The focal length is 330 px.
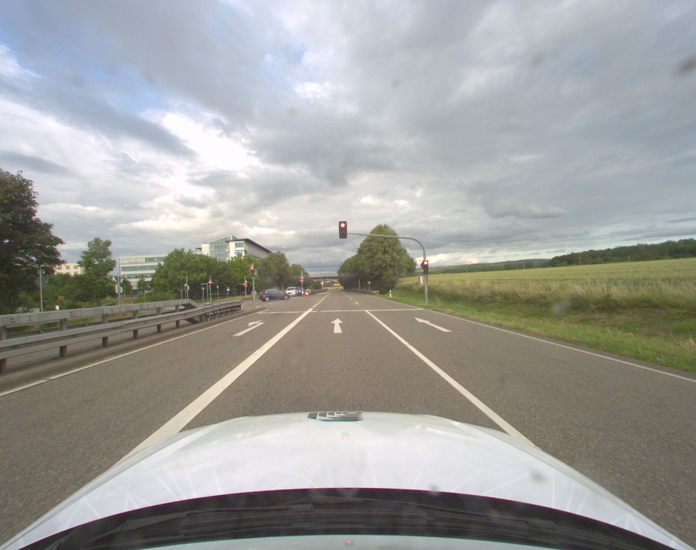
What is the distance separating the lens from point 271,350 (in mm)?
7948

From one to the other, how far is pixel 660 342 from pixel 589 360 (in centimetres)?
432

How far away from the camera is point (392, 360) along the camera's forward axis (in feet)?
22.2

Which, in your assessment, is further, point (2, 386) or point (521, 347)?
point (521, 347)

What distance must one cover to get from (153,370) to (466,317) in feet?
42.0

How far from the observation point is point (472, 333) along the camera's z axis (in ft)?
34.0

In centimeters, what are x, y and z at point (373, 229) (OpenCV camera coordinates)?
(486, -889, 6665)

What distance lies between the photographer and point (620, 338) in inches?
349

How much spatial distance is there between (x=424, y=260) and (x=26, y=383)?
24.1m

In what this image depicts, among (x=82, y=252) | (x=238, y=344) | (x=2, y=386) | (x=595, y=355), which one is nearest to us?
(x=2, y=386)

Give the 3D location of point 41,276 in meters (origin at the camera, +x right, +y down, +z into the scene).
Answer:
(-16.51, 0.06, 17.06)

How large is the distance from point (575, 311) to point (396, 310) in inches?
350

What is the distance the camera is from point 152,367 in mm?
6392

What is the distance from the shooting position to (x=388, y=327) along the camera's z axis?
12.0 metres

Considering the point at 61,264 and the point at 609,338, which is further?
the point at 61,264

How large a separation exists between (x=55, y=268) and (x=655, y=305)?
30.2 m

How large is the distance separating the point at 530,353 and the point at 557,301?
10.2 m

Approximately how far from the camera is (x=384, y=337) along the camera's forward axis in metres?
9.73

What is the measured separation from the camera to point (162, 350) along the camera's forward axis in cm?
840

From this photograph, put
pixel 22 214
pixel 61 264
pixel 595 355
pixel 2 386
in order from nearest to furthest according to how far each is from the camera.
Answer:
pixel 2 386 < pixel 595 355 < pixel 22 214 < pixel 61 264

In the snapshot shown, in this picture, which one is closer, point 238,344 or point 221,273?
point 238,344

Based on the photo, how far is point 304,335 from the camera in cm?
1026

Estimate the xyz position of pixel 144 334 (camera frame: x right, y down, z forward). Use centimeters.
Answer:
(-704, 201, 1109)
